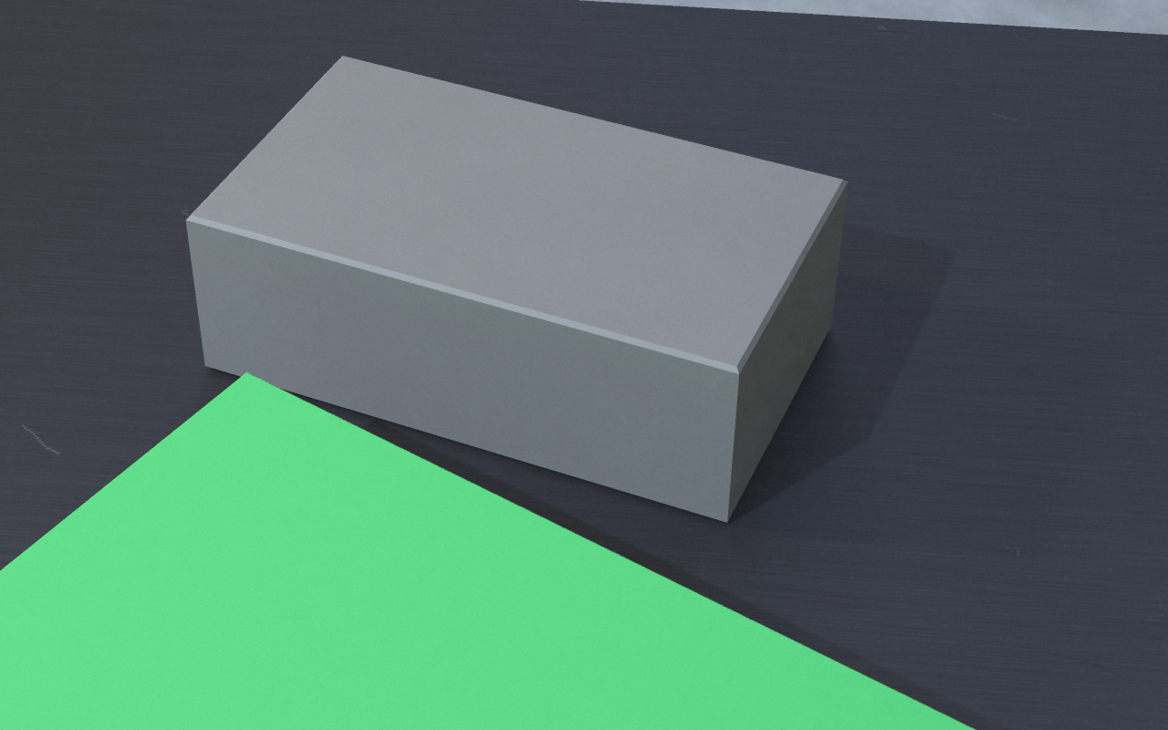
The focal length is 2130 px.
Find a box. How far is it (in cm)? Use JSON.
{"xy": [523, 280], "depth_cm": 36.8}
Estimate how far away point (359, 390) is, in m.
0.39
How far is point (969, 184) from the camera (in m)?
0.45
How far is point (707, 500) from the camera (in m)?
0.37
